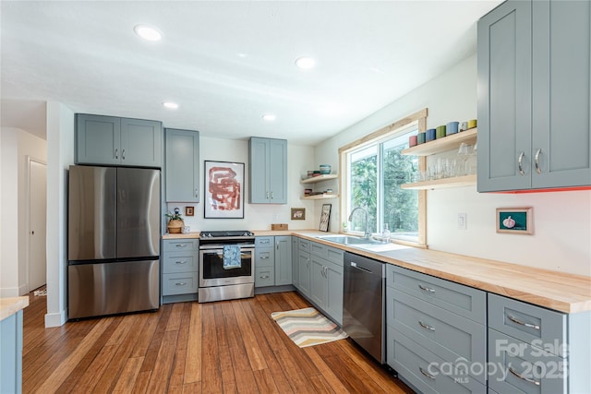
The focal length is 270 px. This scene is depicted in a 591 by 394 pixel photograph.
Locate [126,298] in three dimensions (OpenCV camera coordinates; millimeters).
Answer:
(-2016, 1215, 3260)

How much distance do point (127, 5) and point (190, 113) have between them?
1.83 metres

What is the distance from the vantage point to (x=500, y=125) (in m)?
1.53

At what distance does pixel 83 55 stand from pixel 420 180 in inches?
111

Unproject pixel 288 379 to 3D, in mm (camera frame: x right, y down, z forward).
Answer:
(-52, 1370, 2041)

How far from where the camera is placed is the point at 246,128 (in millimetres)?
3900

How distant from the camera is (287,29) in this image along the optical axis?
1727 mm

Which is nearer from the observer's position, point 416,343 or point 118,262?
point 416,343

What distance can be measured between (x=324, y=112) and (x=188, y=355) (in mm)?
2833

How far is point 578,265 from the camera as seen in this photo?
1.46 metres

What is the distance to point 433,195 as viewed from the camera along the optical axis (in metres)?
2.42

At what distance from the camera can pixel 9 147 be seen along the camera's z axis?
3889 millimetres

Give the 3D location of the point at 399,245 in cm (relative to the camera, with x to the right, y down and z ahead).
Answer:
(103, 48, 270)

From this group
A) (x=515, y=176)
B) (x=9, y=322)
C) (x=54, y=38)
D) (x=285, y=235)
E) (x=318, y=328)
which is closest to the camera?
(x=9, y=322)

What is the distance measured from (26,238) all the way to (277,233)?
373cm

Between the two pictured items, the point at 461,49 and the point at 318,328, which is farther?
the point at 318,328

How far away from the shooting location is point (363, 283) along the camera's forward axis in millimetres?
2348

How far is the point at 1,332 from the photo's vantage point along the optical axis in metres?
1.05

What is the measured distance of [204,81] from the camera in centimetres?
245

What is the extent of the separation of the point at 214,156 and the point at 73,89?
2036 millimetres

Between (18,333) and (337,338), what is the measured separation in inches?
92.2

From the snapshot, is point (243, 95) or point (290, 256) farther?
point (290, 256)

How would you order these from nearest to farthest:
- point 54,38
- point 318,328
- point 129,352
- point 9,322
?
1. point 9,322
2. point 54,38
3. point 129,352
4. point 318,328
